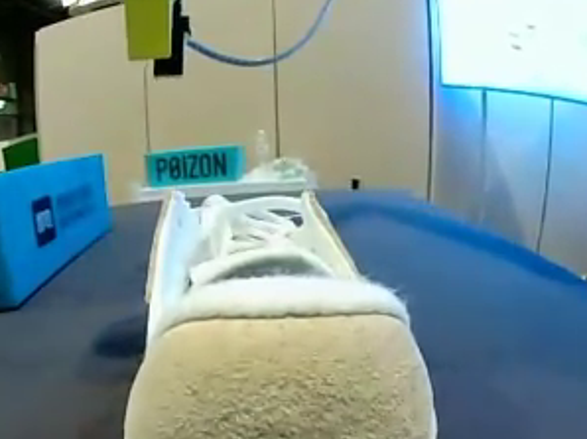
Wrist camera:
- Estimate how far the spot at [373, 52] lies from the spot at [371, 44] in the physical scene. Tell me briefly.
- About 0.05 m.
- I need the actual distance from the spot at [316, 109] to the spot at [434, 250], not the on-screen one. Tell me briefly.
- Close to 1.80 m.
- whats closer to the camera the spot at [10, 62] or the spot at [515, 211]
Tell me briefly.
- The spot at [515, 211], by the look of it.
